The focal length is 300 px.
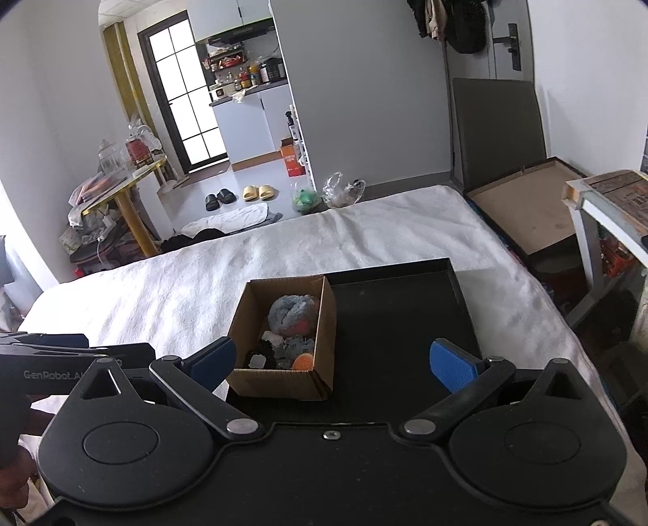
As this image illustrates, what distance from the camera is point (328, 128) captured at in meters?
1.479

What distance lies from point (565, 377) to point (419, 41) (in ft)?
5.567

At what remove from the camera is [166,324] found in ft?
1.988

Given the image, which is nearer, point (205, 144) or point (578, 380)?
point (578, 380)

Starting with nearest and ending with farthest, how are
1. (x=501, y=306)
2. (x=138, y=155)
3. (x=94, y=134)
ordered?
1. (x=501, y=306)
2. (x=138, y=155)
3. (x=94, y=134)

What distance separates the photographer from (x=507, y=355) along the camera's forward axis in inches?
15.22

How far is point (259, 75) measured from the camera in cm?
231.8

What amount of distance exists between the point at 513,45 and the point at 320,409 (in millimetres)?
1236

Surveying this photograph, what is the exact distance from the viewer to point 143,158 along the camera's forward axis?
993 millimetres

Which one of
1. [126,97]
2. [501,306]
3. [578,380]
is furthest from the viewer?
[126,97]

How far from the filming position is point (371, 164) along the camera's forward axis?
5.335 ft

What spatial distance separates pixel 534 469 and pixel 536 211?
0.781 metres

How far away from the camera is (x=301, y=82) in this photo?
131.1cm

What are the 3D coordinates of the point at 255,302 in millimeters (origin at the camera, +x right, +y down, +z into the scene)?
(-138, 63, 518)

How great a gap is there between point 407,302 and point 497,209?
1.296 feet

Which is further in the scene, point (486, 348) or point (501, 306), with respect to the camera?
point (501, 306)

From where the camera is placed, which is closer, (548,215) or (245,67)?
(548,215)

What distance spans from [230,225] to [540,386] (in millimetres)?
1844

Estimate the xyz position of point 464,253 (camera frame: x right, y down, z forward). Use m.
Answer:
(0.272, -0.027, 0.582)

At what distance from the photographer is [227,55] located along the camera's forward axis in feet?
7.200

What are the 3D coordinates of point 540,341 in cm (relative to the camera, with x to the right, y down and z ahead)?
(32.7, 11.8, 38.3)

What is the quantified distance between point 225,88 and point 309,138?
1.355 metres

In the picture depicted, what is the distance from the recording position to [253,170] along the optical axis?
2498 millimetres
